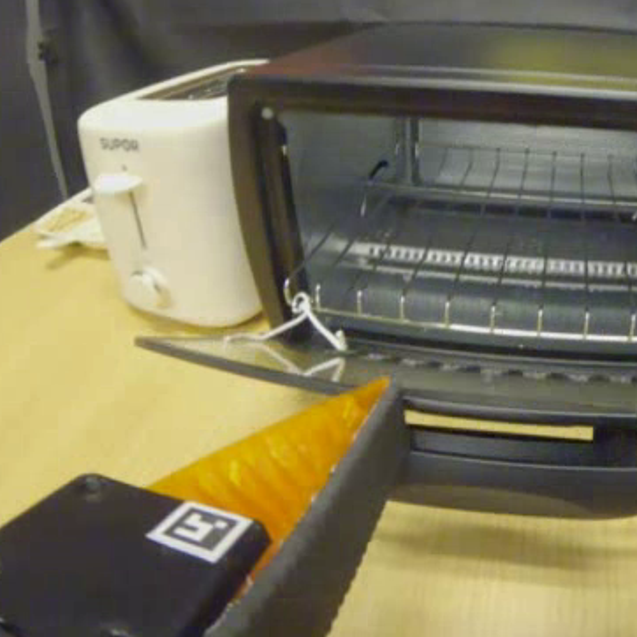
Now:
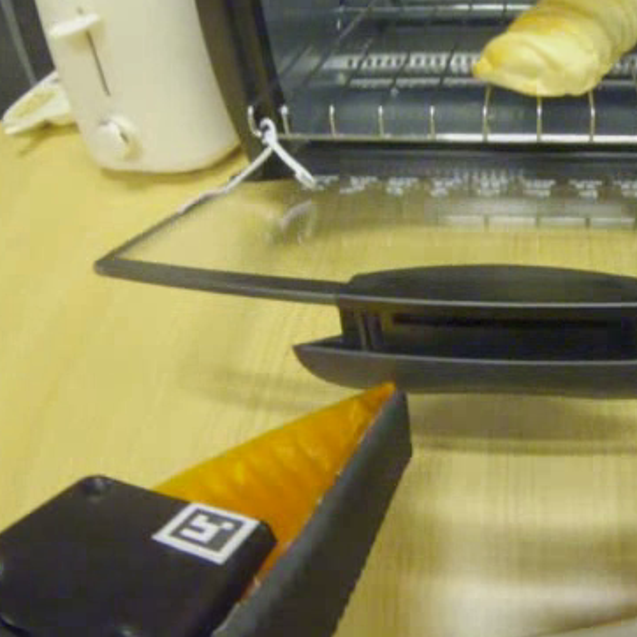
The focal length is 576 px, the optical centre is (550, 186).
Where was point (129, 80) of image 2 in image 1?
[165, 236]
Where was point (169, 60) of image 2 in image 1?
[206, 229]
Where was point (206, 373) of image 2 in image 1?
hidden
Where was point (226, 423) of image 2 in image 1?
hidden
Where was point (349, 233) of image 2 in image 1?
hidden
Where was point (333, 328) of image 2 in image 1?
hidden
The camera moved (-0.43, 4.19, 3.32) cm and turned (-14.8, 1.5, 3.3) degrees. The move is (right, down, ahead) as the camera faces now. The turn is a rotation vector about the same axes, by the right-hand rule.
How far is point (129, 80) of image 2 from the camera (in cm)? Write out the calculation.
Same point in image 1: (165, 236)
Lens distortion: too large to triangulate
Depth ≈ 24.9 cm
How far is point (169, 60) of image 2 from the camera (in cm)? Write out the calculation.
Same point in image 1: (206, 229)
Lens distortion: too large to triangulate
Depth ≈ 25.0 cm
